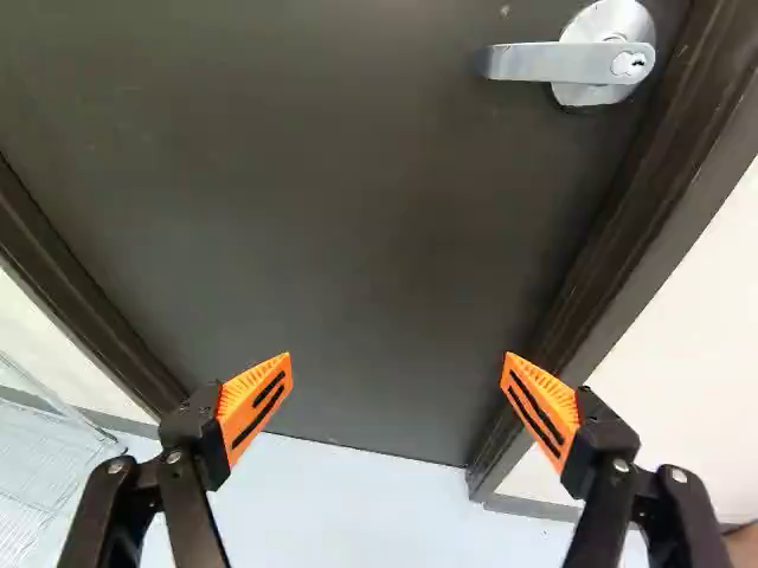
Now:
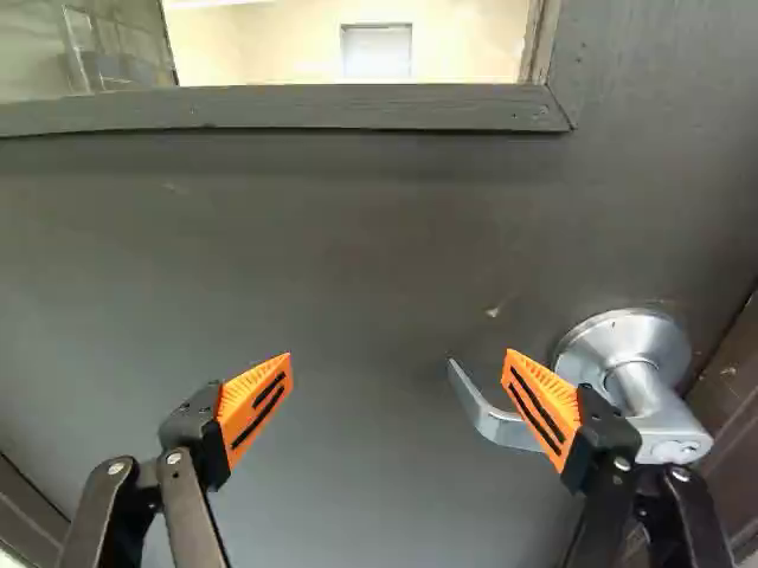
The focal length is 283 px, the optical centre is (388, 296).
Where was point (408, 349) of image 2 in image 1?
[435, 64]
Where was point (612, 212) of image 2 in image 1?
out of view
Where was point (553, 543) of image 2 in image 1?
[539, 293]
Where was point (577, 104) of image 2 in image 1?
out of view
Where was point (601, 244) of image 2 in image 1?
out of view
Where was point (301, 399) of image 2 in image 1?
[346, 137]
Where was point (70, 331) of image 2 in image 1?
[158, 84]
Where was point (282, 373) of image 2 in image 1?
on the gripper
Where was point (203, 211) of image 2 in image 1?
out of view
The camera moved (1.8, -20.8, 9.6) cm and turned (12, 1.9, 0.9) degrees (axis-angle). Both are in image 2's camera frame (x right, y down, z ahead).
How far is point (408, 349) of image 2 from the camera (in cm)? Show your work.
In image 1: (435, 64)
Lens distortion: small
Without the rotation = (435, 64) rotated by (-12, -1.9, -0.9) degrees = (417, 150)
Disparity in y = 150 - 349 = -199 px
Pixels from centre = 150 - 296 = -146 px
Depth = (focal length × move down - pixels from centre × move ahead) / disparity = (283 × (-20.8) - (-146) × 9.6) / (-199) = (-5886.4 - (-1401.6)) / (-199) = -4484.8 / (-199) = 22.5 cm
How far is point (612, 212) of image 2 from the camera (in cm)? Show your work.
In image 1: out of view, so can't triangulate
Estimated depth ≈ 15.9 cm
